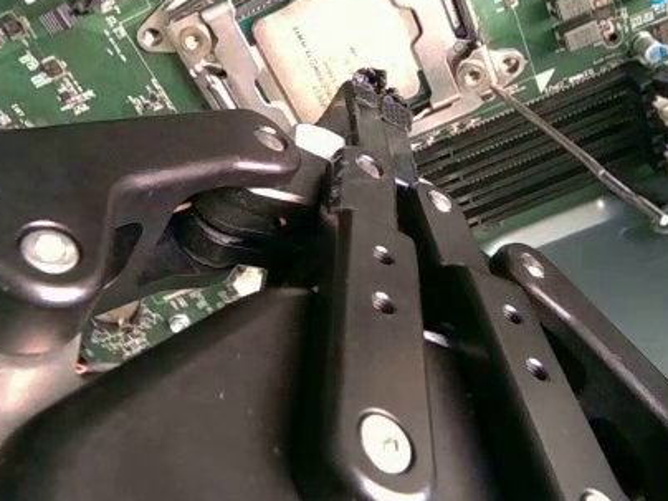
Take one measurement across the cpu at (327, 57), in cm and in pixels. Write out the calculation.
True size ~ 4.3 cm
Opposite edges: (278, 80), (412, 20)
Size in the image = sqrt((412 - 278)**2 + (80 - 20)**2) = 147 px
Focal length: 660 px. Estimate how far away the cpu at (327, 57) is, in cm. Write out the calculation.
Depth = focal length * true size / size in the image = 660 * 4.3 / 147 = 19.3 cm
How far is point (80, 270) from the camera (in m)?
0.07
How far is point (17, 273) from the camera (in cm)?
6.8
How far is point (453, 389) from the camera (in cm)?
8.6
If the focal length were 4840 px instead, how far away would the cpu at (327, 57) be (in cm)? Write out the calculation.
Depth = focal length * true size / size in the image = 4840 * 4.3 / 147 = 141.6 cm
